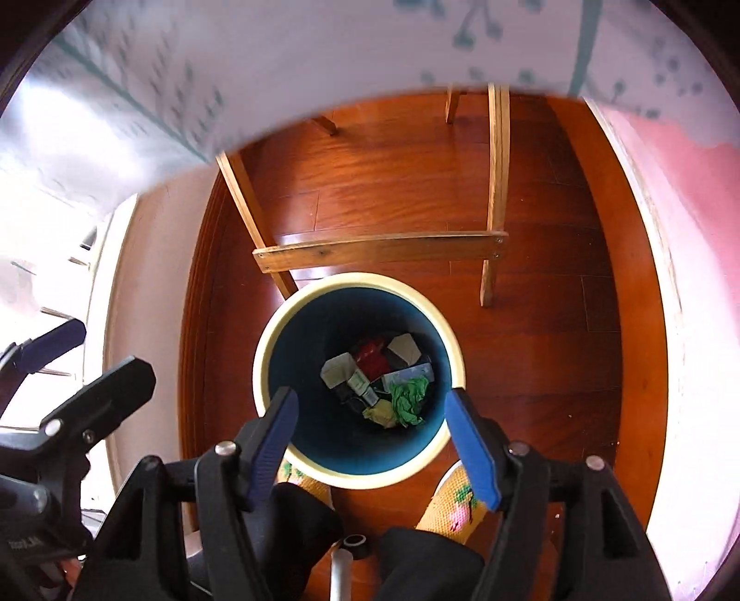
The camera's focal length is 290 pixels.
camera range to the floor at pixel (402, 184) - 595 millimeters
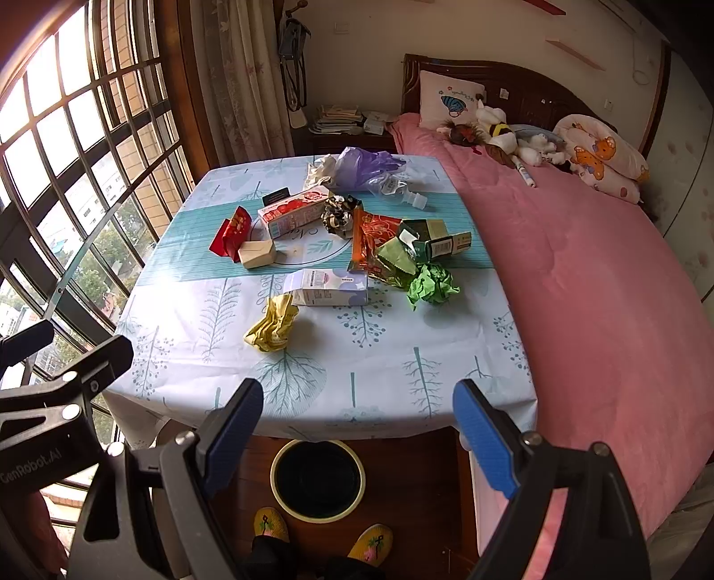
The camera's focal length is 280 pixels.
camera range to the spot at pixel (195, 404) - 284 millimeters
